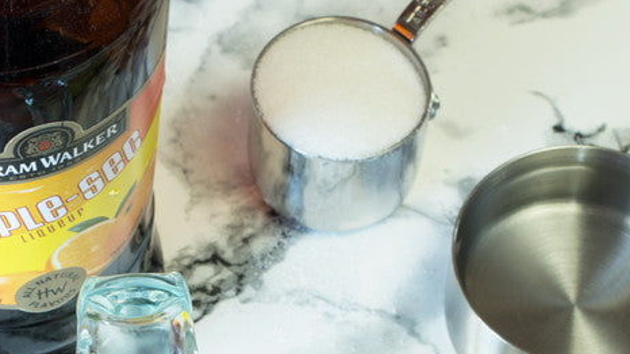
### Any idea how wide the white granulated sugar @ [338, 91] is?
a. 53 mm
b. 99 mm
a

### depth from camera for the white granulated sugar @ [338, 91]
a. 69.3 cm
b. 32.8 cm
a

